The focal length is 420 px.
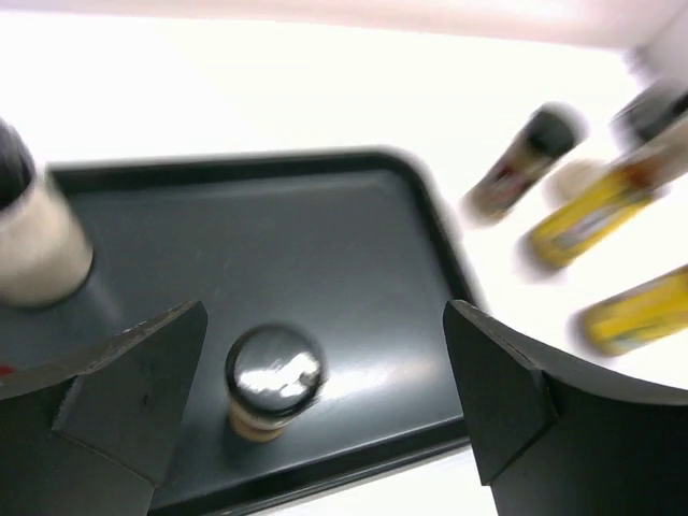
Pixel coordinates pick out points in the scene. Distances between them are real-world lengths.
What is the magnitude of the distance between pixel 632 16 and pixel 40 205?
0.699 m

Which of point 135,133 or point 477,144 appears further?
point 477,144

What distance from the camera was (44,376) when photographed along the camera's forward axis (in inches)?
3.21

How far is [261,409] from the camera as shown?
0.172m

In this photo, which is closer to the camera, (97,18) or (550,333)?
(550,333)

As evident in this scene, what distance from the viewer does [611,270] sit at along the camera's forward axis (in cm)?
38.6

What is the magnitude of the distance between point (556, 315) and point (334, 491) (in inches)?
9.06

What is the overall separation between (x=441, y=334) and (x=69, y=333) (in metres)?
0.253

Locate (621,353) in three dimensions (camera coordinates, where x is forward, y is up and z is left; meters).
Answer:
(0.323, -0.069, -0.223)

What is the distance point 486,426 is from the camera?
0.353 feet

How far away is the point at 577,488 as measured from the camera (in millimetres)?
69

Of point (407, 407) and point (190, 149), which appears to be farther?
point (190, 149)

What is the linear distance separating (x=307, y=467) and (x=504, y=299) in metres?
0.205

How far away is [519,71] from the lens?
0.505 metres

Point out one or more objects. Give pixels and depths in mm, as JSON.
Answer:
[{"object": "short brown dark-capped bottle", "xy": [274, 378], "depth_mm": 176}, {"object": "black tray", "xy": [355, 237], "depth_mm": 340}]

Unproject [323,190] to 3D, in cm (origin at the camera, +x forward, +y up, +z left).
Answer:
(35.4, 6.2, 1.1)

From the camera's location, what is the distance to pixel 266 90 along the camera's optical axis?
395 millimetres

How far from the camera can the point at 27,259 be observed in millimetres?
225
